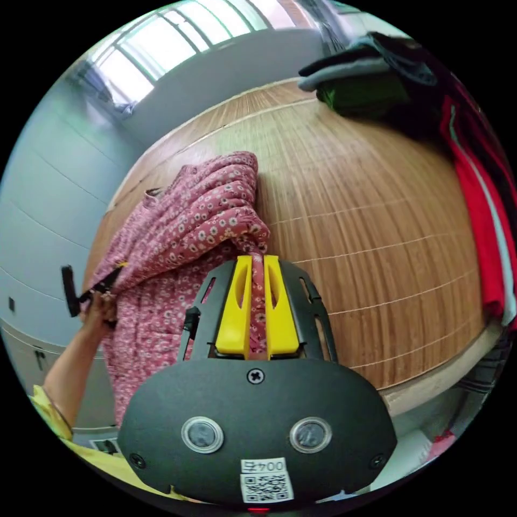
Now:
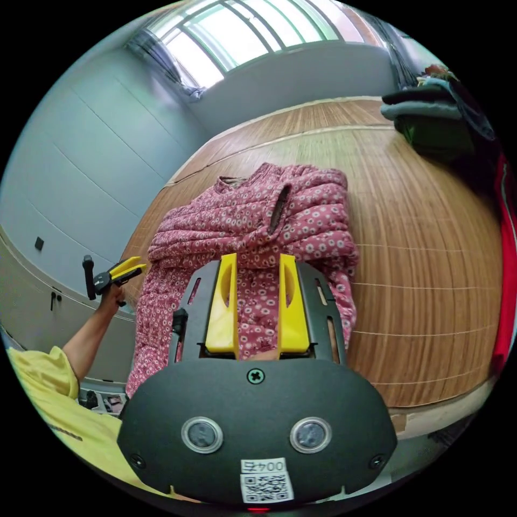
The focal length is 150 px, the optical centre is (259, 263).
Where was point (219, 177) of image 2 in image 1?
[146, 191]
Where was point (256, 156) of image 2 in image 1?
[181, 160]
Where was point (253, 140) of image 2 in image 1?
[180, 145]
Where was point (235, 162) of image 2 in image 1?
[162, 171]
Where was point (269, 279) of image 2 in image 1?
[187, 284]
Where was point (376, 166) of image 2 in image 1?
[293, 139]
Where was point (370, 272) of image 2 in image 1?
[291, 248]
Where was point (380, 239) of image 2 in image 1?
[299, 211]
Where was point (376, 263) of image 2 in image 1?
[296, 237]
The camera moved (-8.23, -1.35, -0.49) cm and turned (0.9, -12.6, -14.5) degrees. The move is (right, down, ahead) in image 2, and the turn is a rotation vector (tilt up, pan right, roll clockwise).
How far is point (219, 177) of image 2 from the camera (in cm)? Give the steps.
In image 1: (146, 191)
Lens distortion: too large to triangulate
Depth by eye ~ 48.1 cm
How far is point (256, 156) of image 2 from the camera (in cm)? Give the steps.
In image 1: (181, 160)
Lens distortion: too large to triangulate
Depth by eye ~ 52.8 cm
